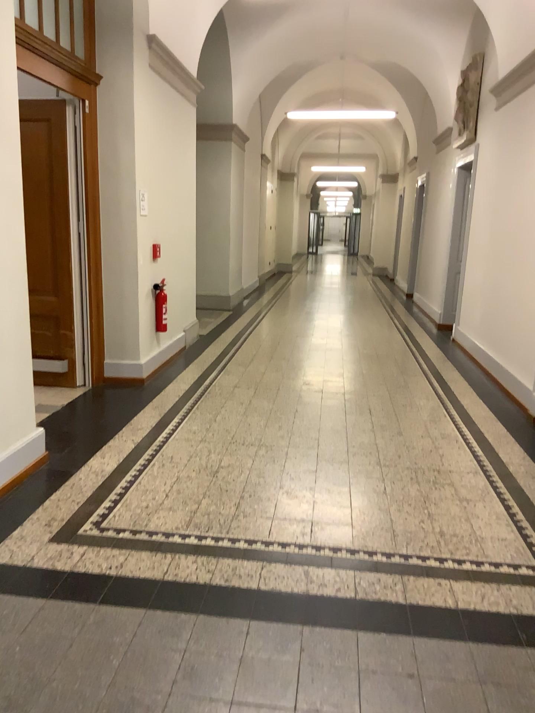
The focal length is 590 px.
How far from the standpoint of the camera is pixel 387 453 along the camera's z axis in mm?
3926

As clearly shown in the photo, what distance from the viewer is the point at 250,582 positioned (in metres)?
2.48

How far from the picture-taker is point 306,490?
11.0 ft

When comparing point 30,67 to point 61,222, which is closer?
point 30,67

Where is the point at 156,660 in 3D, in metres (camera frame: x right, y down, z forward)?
(-0.38, 1.06, 2.02)

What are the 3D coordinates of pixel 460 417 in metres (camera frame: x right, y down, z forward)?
(1.53, 0.55, 4.68)

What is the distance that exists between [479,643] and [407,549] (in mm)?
650

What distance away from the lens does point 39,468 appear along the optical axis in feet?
11.6

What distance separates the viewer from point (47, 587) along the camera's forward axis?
2.39 m

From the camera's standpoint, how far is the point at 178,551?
8.84 ft

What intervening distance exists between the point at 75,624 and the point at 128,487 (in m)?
1.15

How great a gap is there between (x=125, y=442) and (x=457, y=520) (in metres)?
2.15

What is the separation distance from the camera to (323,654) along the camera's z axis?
2.08 metres

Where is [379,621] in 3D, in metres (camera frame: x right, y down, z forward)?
(0.43, 1.04, 2.26)

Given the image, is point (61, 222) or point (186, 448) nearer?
point (186, 448)

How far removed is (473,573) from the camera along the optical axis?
2586 millimetres

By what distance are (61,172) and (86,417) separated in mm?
2094

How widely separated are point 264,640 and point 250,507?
3.38ft

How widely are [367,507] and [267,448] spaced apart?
952mm

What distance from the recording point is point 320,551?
8.96 feet
